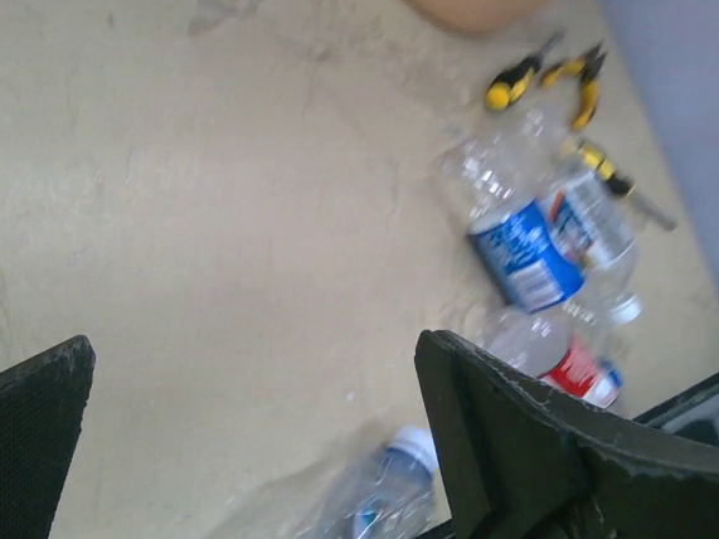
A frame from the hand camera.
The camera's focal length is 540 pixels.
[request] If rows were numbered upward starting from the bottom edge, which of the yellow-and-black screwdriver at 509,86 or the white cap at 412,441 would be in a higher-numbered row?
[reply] the yellow-and-black screwdriver
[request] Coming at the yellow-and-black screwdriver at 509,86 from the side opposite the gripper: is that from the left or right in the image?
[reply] right
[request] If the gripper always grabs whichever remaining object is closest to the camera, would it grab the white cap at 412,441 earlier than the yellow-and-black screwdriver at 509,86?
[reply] yes
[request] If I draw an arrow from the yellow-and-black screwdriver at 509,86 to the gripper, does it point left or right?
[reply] left
